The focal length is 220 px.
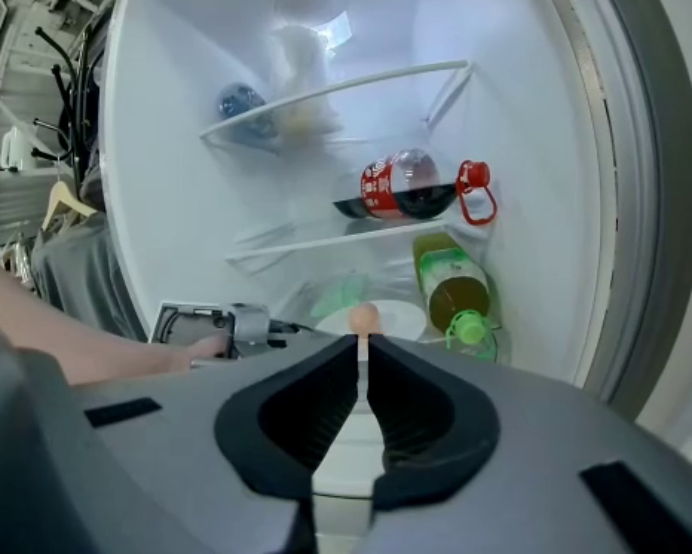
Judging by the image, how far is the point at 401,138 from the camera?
46.7cm

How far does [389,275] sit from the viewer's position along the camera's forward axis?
57.4cm

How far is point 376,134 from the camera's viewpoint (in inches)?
18.54

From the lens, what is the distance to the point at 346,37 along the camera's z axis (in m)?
0.30

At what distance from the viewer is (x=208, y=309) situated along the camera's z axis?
17.8 cm

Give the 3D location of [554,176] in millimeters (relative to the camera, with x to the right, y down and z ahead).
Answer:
(172, -76, 129)

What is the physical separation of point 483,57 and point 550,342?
1.049 ft

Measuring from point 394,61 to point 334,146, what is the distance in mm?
269

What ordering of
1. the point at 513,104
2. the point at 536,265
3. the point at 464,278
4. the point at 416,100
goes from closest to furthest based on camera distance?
1. the point at 513,104
2. the point at 536,265
3. the point at 464,278
4. the point at 416,100

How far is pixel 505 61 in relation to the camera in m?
0.12

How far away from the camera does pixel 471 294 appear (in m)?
0.27

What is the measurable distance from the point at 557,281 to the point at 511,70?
0.20m

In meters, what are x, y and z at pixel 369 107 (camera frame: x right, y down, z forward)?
(0.052, -0.408, 0.446)

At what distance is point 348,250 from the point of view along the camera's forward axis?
1.937 feet

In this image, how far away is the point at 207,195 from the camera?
301 mm

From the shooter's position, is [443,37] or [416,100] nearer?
[443,37]

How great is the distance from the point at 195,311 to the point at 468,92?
0.40m

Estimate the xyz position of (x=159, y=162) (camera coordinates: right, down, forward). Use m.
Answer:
(-0.238, -0.131, 0.214)

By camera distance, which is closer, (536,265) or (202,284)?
(536,265)

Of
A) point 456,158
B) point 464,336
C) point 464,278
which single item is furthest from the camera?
point 456,158

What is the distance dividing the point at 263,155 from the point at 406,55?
43.2cm

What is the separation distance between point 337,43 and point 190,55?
0.29 metres

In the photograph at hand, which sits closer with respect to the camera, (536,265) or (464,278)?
(536,265)
